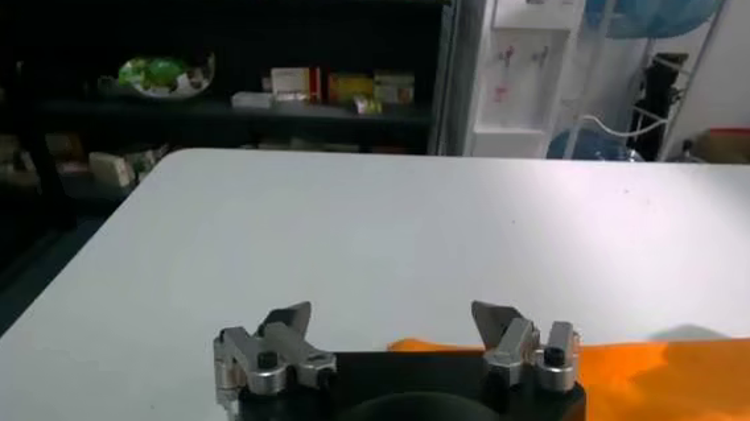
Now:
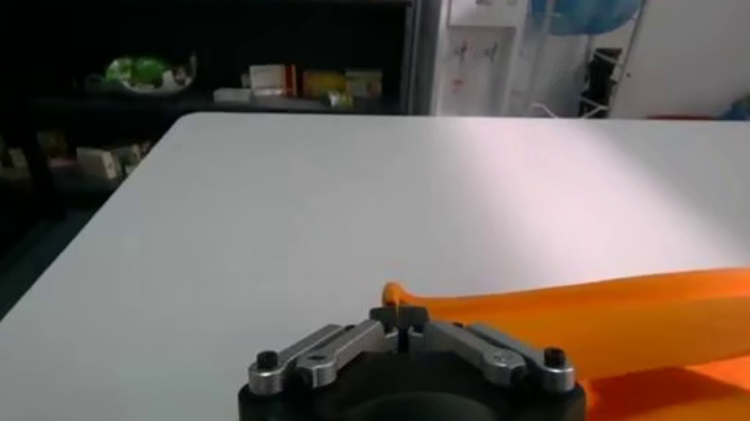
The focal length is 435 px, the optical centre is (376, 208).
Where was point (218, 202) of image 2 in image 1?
[192, 315]
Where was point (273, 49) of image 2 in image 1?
[297, 50]
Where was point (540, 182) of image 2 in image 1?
[673, 282]
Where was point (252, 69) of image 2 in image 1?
[274, 71]
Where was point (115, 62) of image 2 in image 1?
[128, 64]
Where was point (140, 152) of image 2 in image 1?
[154, 158]
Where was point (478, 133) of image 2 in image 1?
[562, 187]
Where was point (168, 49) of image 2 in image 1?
[184, 49]
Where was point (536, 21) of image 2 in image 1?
[592, 23]
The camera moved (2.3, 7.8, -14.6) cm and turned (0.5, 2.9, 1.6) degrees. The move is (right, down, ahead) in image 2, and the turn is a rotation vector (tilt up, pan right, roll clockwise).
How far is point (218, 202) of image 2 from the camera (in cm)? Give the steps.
Same point in image 1: (192, 315)
Lens distortion: small
Without the rotation = (192, 315) rotated by (-0.5, -2.9, -1.6) degrees = (168, 327)
Shift in y = 327 - 202 = 125 px
Pixels from centre = 327 - 208 = 119 px
Depth = (focal length * move down - pixels from centre * move ahead) / shift = (435 * 7.8 - 119 * (-14.6)) / 125 = (3393 - (-1737.4)) / 125 = 5130.4 / 125 = 41.0 cm
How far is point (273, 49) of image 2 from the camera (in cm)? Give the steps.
Same point in image 1: (297, 50)
Lens distortion: small
Without the rotation = (297, 50) rotated by (-0.5, -2.9, -1.6) degrees = (270, 55)
Shift in y = 55 - 49 = 6 px, too small to triangulate
Depth by eye: about 174.7 cm
